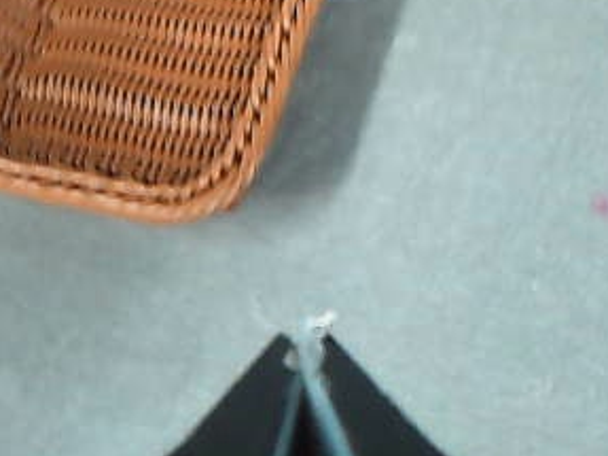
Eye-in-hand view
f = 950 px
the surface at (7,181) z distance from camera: 39.4 centimetres.
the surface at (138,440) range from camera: 40.3 centimetres.
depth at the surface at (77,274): 44.3 centimetres.
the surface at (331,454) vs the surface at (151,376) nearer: The surface at (331,454).
